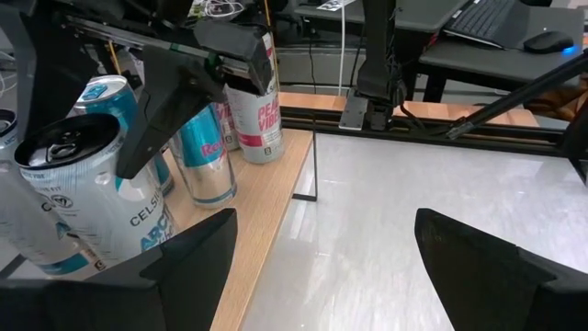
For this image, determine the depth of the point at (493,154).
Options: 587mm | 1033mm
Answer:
587mm
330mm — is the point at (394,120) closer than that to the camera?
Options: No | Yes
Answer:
No
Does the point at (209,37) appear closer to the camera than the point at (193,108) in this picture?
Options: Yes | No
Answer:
Yes
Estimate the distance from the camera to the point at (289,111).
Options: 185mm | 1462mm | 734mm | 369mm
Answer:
734mm
